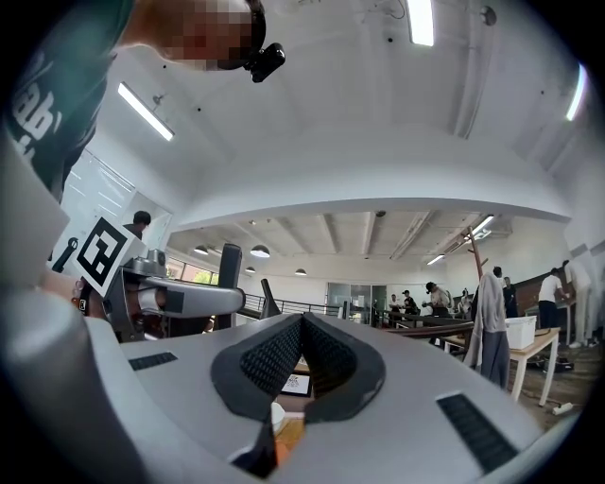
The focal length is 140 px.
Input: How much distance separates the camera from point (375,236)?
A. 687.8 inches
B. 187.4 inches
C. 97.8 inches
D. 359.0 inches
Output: B. 187.4 inches
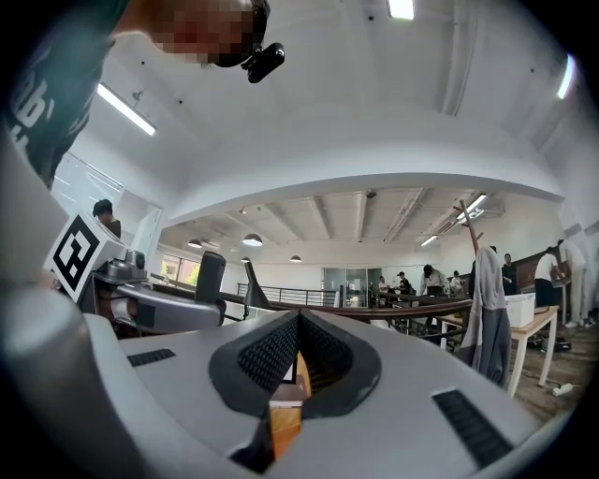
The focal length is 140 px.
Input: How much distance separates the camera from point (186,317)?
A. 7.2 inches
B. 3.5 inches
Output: B. 3.5 inches
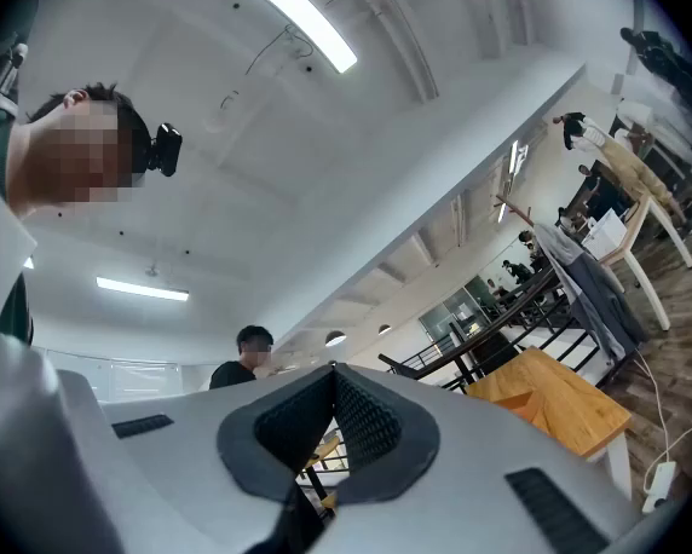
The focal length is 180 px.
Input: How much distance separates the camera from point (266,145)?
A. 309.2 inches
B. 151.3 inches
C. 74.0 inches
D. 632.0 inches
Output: C. 74.0 inches
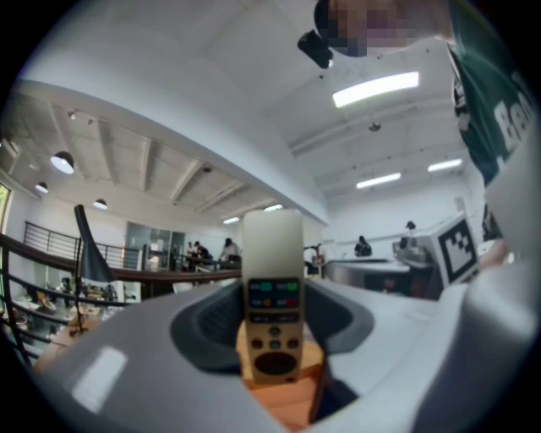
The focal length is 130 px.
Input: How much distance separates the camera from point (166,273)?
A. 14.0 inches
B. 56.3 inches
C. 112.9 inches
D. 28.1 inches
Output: D. 28.1 inches
